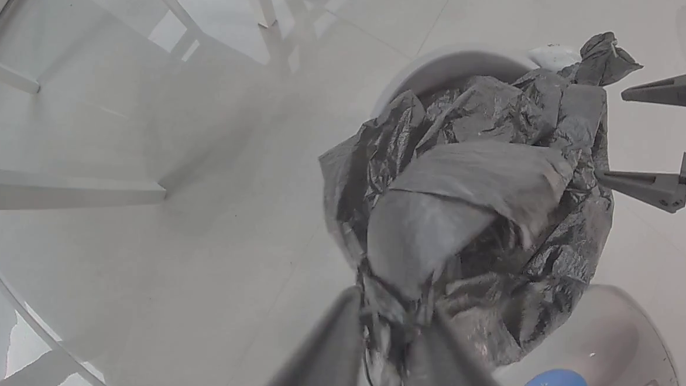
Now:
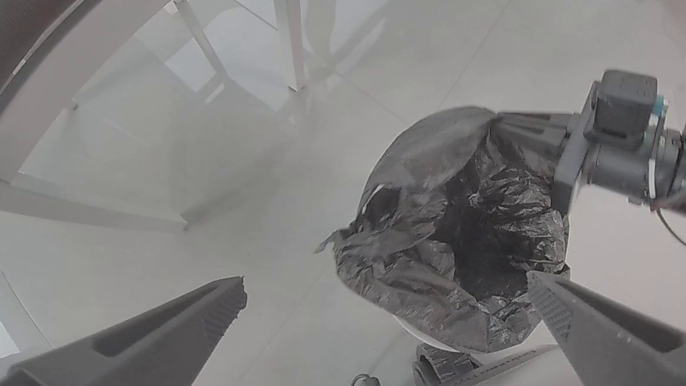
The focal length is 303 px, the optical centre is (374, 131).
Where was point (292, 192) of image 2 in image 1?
[276, 141]
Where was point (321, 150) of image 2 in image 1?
[304, 90]
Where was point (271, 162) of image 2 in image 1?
[250, 110]
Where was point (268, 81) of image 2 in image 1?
[237, 22]
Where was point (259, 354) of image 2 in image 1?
[263, 322]
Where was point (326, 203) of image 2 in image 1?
[316, 148]
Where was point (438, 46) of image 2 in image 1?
out of view
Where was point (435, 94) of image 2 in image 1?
[426, 16]
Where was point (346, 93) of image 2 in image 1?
[325, 24]
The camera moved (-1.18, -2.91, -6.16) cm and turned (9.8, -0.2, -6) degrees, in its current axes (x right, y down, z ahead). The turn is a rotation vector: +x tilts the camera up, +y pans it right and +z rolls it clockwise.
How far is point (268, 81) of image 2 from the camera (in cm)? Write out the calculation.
Match in image 1: (237, 22)
Lens distortion: too large to triangulate
Depth ≈ 56.5 cm
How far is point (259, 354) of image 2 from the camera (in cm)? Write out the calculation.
Match in image 1: (263, 322)
Lens distortion: too large to triangulate
Depth ≈ 40.5 cm
